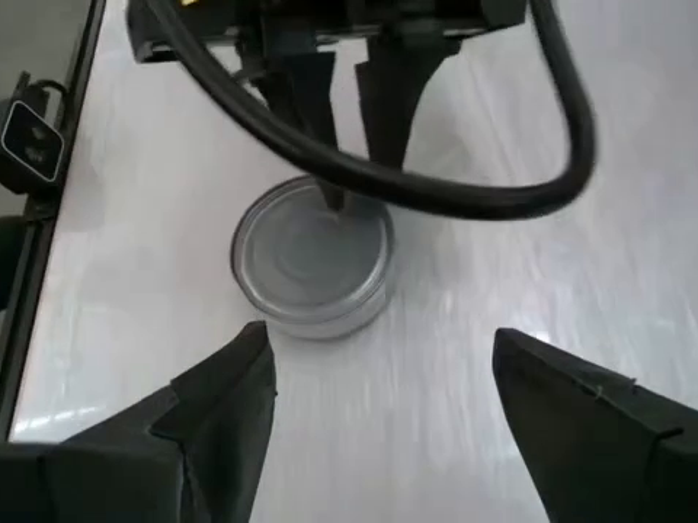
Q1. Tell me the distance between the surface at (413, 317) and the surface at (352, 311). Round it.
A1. 5 centimetres

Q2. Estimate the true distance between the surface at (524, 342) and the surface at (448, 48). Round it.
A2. 18 centimetres

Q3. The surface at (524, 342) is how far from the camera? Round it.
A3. 9 centimetres

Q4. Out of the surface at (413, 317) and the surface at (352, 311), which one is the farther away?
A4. The surface at (413, 317)

